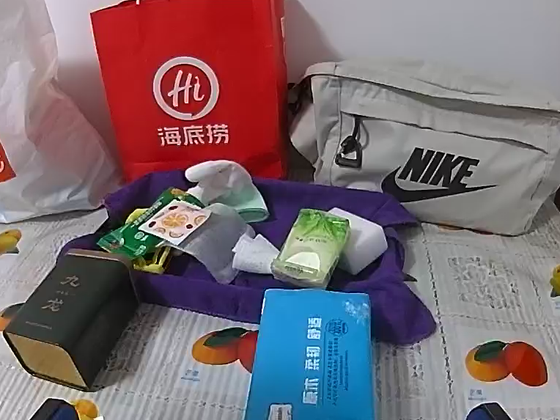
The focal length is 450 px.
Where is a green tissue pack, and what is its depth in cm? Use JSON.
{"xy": [311, 248], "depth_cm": 40.9}
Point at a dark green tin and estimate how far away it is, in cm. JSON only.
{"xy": [77, 322], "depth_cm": 34.9}
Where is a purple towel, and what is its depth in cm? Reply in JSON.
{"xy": [405, 313], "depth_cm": 39.3}
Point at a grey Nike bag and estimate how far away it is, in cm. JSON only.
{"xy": [440, 142], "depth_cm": 48.4}
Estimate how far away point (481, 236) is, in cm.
52.3
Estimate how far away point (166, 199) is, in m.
0.502
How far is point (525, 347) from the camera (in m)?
0.378
